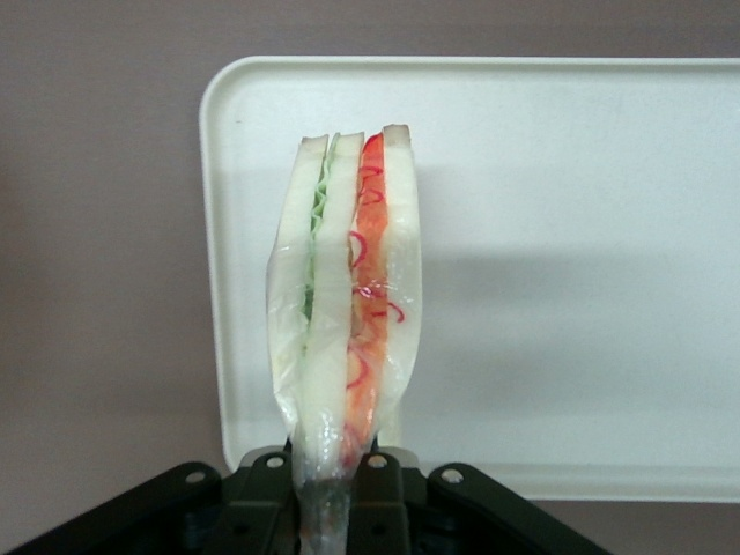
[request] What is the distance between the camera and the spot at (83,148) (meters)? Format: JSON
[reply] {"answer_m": 0.262}
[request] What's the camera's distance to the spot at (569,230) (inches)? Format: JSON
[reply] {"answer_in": 10.4}
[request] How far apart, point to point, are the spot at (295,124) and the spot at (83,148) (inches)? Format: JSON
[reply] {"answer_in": 5.0}
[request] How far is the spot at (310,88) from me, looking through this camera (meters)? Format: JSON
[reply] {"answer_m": 0.250}
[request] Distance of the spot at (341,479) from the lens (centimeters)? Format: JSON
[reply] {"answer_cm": 11.7}
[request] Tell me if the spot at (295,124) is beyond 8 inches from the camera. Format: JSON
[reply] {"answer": true}
